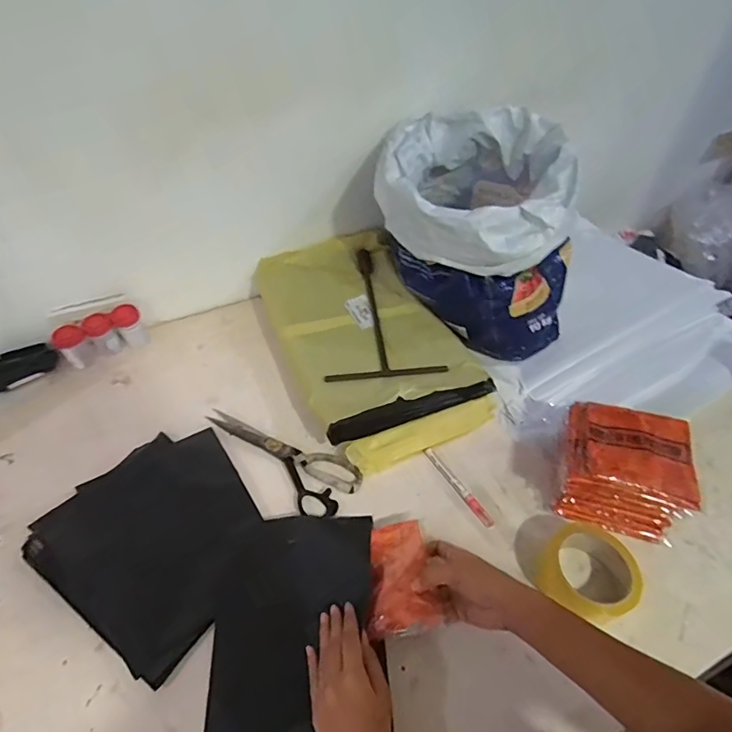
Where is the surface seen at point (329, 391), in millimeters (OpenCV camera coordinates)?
(-53, 37, 677)

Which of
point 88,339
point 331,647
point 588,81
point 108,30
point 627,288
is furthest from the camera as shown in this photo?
point 588,81

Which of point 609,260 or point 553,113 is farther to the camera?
point 553,113

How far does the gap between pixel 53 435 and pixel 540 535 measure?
2.329 ft

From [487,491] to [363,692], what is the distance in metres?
0.300

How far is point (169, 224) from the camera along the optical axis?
0.750 m

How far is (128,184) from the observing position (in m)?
0.698

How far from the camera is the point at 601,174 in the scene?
1.359m

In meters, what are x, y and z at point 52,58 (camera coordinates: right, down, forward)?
(-0.404, -0.396, 0.606)

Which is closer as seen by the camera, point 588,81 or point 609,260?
point 609,260

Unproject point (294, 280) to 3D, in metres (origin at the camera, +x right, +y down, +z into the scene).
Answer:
(-0.127, -0.152, 0.842)

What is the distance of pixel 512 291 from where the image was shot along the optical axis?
0.696 metres

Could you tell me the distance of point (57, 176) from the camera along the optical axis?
0.657 metres

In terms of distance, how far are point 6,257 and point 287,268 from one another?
1.354 ft

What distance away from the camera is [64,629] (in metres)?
0.526

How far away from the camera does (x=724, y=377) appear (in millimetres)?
790

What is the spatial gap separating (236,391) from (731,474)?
0.728m

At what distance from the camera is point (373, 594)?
1.692 feet

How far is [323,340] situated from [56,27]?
527 millimetres

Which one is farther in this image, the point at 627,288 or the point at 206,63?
the point at 627,288

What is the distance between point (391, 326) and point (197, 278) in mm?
350

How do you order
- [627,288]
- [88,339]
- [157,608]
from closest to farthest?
[157,608], [88,339], [627,288]

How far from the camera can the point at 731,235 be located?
1.295 meters
